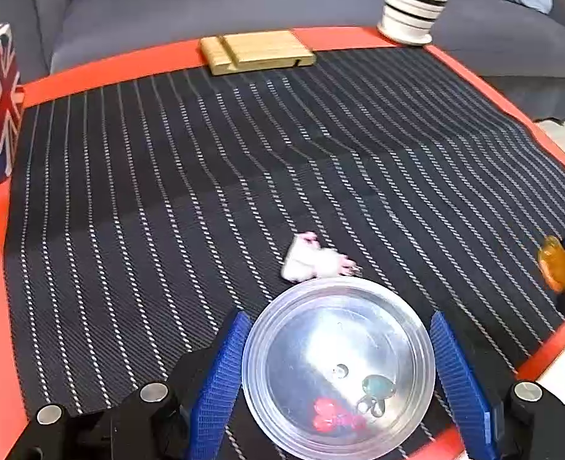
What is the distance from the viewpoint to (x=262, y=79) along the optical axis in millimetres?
401

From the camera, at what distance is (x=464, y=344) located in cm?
8.9

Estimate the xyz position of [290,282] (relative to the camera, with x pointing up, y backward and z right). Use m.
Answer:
(-0.035, -0.250, 0.005)

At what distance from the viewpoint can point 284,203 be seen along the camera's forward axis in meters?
0.289

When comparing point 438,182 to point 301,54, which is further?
point 301,54

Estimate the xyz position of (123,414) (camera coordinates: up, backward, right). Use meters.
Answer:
(-0.039, -0.070, -0.036)

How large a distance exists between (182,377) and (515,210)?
34.5cm

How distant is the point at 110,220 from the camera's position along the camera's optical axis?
260 millimetres

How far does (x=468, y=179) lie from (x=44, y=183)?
39.4 centimetres

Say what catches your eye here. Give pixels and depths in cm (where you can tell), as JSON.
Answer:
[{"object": "wooden stand", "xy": [253, 50], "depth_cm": 42.1}, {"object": "potted cactus", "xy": [413, 1], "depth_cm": 45.6}, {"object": "clear plastic tub", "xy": [338, 372]}]

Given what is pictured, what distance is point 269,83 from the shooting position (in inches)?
15.61

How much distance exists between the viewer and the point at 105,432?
0.232 ft

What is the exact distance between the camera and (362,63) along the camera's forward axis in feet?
1.516

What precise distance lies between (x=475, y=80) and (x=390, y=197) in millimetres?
336

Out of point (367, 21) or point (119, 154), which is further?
point (367, 21)

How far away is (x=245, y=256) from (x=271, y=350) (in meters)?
0.152

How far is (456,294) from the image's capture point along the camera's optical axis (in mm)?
254

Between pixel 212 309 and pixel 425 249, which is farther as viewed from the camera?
pixel 425 249
